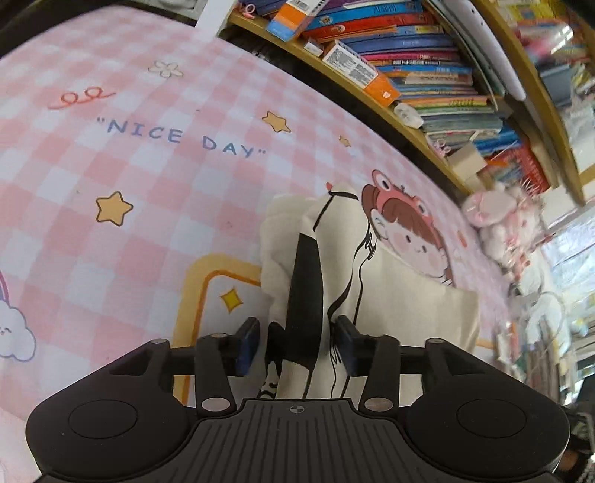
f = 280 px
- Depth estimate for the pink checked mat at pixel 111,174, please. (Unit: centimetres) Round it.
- Approximately 15 cm
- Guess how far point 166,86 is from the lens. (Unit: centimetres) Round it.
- Approximately 21 cm
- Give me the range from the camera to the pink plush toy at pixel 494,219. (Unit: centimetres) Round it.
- Approximately 49 cm
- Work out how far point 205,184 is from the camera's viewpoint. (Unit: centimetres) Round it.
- Approximately 19 cm
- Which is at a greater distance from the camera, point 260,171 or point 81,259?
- Point 260,171
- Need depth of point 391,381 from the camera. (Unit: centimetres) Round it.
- Approximately 7 cm
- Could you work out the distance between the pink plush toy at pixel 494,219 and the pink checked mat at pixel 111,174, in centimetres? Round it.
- Approximately 65 cm
